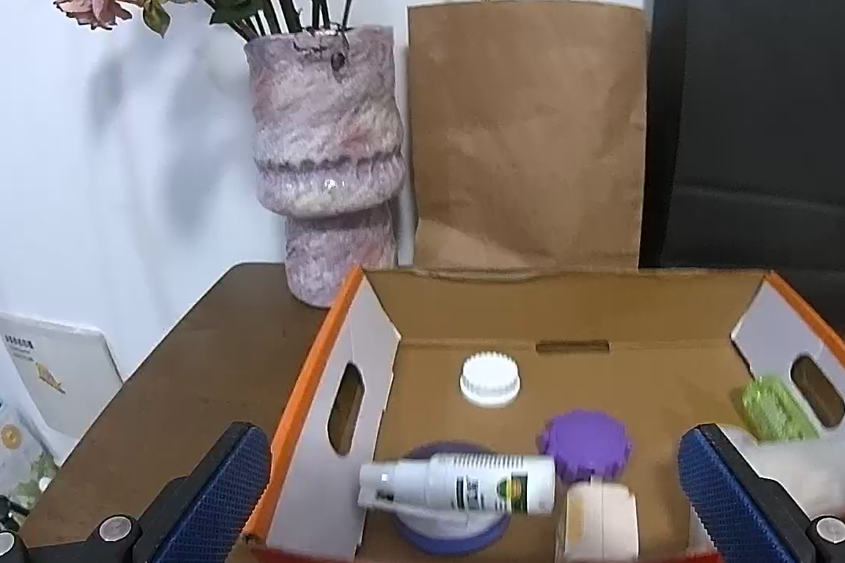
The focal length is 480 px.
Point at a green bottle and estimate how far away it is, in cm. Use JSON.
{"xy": [774, 410], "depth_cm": 26.1}
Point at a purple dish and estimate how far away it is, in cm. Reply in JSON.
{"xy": [448, 531], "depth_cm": 21.2}
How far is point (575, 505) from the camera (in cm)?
19.7
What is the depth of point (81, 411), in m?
0.726
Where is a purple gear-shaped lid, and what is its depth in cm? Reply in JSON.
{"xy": [583, 441], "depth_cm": 26.0}
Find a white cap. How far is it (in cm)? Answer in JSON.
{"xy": [491, 380], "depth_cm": 31.4}
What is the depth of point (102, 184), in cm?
49.3
